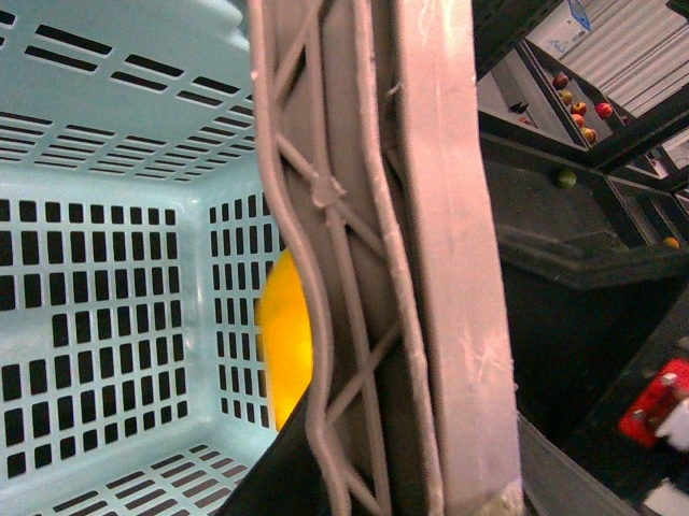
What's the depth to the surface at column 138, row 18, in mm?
around 143 millimeters

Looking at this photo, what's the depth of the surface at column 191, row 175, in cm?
around 30.1 centimeters

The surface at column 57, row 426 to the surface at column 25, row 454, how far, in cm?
around 2.2 centimeters

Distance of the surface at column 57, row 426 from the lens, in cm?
around 26.8 centimeters

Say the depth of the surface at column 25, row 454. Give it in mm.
around 261 millimeters

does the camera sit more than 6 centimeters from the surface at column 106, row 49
yes

